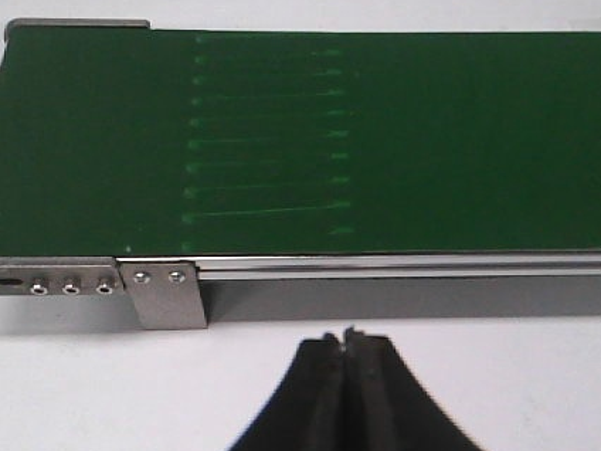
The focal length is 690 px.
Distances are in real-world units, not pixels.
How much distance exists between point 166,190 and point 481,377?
0.620 feet

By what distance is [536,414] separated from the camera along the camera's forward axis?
1.158 ft

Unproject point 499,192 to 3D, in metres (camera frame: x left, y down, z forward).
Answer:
(-0.099, -0.017, 0.340)

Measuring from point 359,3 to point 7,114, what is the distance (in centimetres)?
26.7

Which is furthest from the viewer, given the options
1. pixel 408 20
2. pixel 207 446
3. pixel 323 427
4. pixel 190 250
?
pixel 408 20

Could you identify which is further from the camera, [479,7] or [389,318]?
[479,7]

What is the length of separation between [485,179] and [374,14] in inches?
8.41

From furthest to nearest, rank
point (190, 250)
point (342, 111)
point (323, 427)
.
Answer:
point (342, 111)
point (190, 250)
point (323, 427)

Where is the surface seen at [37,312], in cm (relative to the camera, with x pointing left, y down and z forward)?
(13.9, 4.6, 38.1)

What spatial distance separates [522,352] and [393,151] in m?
0.131

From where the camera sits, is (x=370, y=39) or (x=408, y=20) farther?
(x=408, y=20)

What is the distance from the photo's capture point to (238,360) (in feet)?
1.206

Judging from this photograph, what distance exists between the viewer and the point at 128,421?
350mm

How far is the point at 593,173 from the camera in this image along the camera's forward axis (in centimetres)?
34.5

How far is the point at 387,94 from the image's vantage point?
1.228 feet

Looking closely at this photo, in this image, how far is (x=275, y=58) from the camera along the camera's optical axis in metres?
0.388

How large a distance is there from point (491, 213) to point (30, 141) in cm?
23.0

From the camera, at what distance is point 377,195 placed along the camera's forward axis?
13.34 inches

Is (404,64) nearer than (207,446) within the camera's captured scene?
No

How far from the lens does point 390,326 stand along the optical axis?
380 millimetres

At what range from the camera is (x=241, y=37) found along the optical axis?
396 mm

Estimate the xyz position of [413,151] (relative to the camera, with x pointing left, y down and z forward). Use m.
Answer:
(-0.058, -0.038, 0.354)
